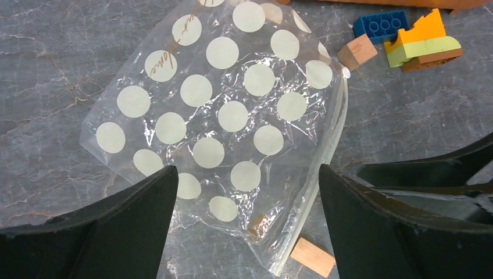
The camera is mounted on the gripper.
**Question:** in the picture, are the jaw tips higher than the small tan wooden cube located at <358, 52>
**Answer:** no

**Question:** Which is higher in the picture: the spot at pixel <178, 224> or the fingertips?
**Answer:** the fingertips

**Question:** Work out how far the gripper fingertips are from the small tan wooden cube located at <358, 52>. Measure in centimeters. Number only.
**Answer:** 23.6

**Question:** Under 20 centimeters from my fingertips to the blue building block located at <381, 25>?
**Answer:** no

